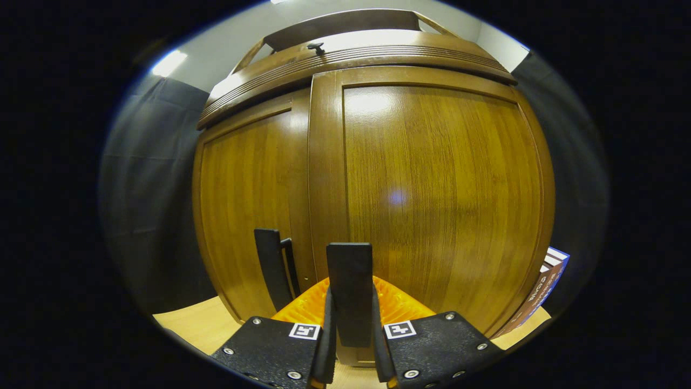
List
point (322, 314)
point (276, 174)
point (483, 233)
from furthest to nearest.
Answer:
point (276, 174) → point (483, 233) → point (322, 314)

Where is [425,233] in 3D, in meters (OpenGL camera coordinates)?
(0.070, -0.035, -0.140)

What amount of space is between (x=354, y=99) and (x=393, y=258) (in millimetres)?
181

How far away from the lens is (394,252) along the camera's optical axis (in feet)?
0.482

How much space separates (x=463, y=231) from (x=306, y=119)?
208 mm

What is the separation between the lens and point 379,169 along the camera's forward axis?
0.147 metres

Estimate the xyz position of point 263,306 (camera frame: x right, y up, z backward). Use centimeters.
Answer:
(-14.1, -20.5, -20.9)

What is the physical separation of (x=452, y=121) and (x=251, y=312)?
450 millimetres

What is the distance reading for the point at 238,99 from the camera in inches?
7.58

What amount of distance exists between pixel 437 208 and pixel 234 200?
250mm

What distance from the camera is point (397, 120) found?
14.1 cm

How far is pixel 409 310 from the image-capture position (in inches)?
3.05

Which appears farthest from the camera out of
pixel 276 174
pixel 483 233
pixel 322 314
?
pixel 276 174

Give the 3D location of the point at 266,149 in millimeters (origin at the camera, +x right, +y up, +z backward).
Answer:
(-100, 70, -192)

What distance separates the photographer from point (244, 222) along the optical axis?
0.669 ft

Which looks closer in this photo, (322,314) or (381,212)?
(322,314)

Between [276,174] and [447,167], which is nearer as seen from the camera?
[447,167]

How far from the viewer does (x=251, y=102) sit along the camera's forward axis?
19.6 centimetres

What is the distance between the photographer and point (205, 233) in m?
0.233

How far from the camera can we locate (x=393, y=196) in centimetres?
14.5

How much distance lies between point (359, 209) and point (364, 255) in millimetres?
51

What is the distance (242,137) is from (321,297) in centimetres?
24.5

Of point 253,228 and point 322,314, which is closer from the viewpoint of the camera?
point 322,314
